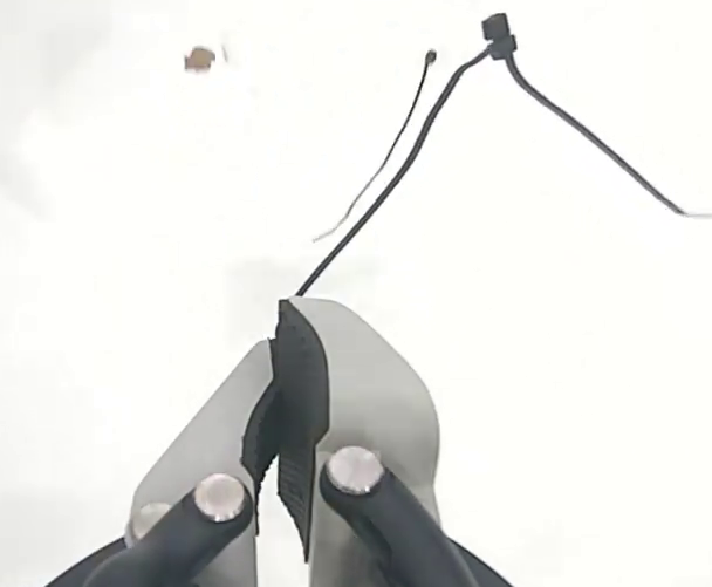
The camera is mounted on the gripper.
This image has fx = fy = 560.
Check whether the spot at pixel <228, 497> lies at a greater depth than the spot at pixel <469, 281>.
No
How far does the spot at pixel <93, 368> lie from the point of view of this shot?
Roughly 0.216 m
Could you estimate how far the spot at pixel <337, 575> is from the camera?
Roughly 0.084 m
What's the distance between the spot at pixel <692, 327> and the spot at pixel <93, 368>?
Roughly 0.255 m
